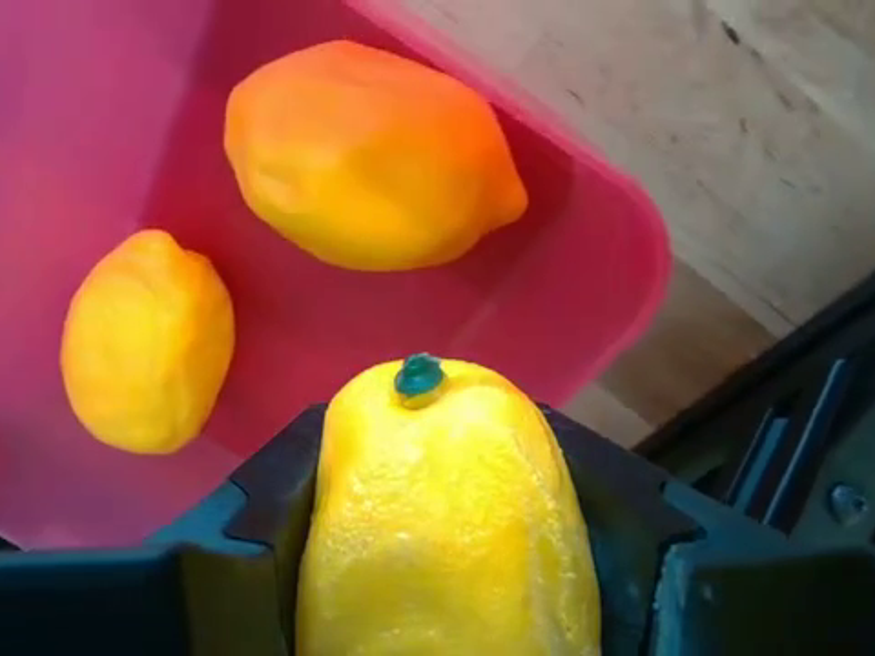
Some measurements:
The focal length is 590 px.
Input: Tell me if the yellow lemon located at <146, 348> would slide into a 3cm opening without touching the sides.
Output: no
Input: What depth would a depth sensor at the camera report for the yellow lemon located at <146, 348>? Roughly is fine. Tell me briefly.
Output: Seen from the camera, the yellow lemon located at <146, 348> lies at a depth of 16cm.
